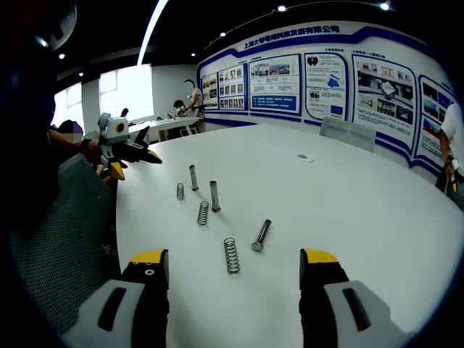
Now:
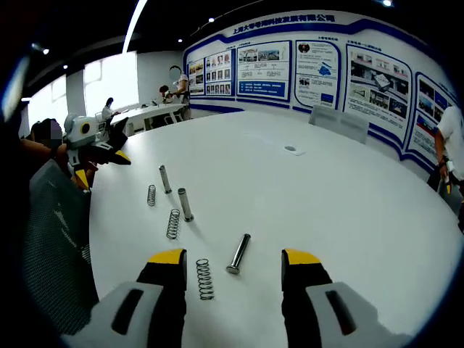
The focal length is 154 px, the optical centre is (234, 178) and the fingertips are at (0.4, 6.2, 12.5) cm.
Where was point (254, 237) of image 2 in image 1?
[273, 223]
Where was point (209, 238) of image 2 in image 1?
[235, 223]
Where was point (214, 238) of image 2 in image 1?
[240, 224]
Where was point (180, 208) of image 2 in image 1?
[209, 200]
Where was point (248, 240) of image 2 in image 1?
[269, 224]
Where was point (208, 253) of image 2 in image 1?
[234, 235]
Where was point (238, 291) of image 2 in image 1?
[262, 265]
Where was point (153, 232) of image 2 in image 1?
[183, 220]
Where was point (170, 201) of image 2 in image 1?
[197, 196]
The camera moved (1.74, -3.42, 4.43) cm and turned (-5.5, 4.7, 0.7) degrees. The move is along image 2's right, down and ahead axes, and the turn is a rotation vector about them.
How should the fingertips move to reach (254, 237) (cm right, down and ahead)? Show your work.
Match in image 1: (273, 223)
Lens distortion: small
With the camera's turn undone = (273, 223) rotated by (5.5, -4.7, -0.7) degrees = (260, 206)
Parallax in y = 206 − 237 = -31 px
Pixels from centre = 206 − 178 = 28 px
Depth = (focal length × move down − pixels from centre × move ahead) ÷ parallax = (154 × (-3.42) − 28 × 4.43) ÷ (-31) = (-526.68 − 124.04) ÷ (-31) = -650.72 ÷ (-31) = 21.0 cm
Right of the camera ≈ 2.9 cm
Down from the camera ≈ 8.5 cm
From the fingertips = (right, down, depth) − fingertips = (2.9, 8.5, 21.0) − (0.4, 6.2, 12.5) = (2.5, 2.3, 8.5) cm
Would closing now pinch that exact spot? no
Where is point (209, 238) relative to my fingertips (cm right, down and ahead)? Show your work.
Match in image 1: (235, 223)
Lens distortion: small
With the camera's turn undone = (235, 223) rotated by (5.5, -4.7, -0.7) degrees = (223, 207)
Parallax in y = 207 − 238 = -31 px
Pixels from centre = 207 − 178 = 29 px
Depth = (focal length × move down − pixels from centre × move ahead) ÷ parallax = (154 × (-3.42) − 29 × 4.43) ÷ (-31) = (-526.68 − 128.47) ÷ (-31) = -655.15 ÷ (-31) = 21.1 cm
Right of the camera ≈ -3.6 cm
Down from the camera ≈ 8.7 cm
From the fingertips = (right, down, depth) − fingertips = (-3.6, 8.7, 21.1) − (0.4, 6.2, 12.5) = (-4.0, 2.5, 8.6) cm
Would closing now pinch that exact spot? no
